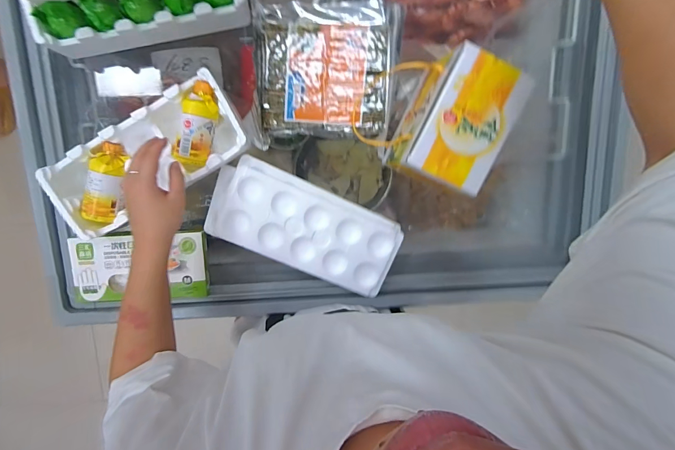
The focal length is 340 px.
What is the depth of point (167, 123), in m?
0.48
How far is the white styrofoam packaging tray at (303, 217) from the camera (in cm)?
55.1
